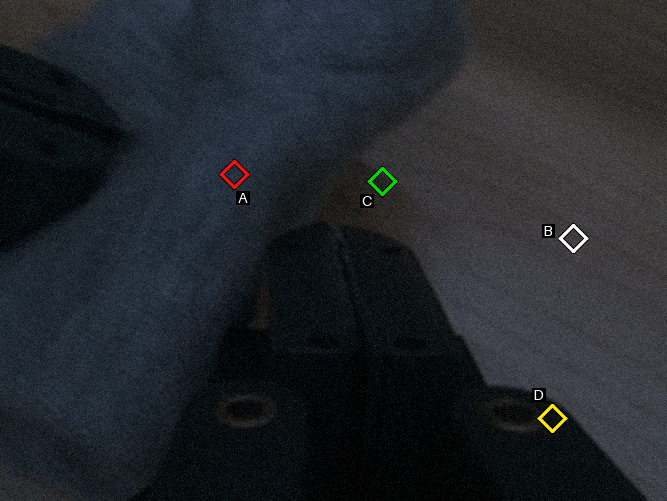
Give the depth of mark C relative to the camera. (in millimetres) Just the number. 142
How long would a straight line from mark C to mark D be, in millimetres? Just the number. 78
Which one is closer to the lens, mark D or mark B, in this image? mark D
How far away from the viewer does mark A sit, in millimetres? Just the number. 89
